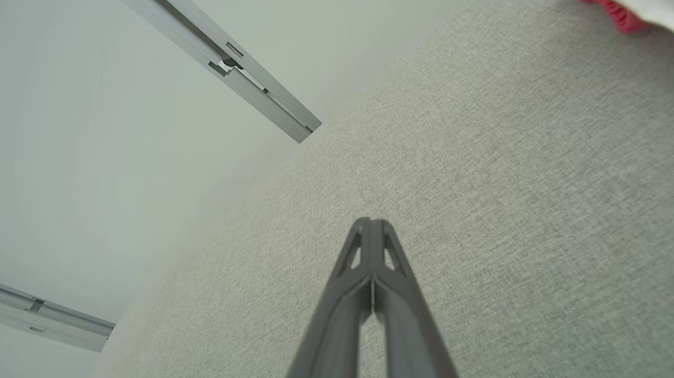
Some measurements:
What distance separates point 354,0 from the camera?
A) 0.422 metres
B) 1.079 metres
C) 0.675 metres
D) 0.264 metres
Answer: A
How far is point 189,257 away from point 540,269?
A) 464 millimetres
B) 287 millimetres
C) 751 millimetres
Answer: A
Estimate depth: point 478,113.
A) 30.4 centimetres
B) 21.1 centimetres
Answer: B
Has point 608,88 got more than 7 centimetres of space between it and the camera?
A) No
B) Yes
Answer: B
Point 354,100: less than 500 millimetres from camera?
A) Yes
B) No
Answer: A
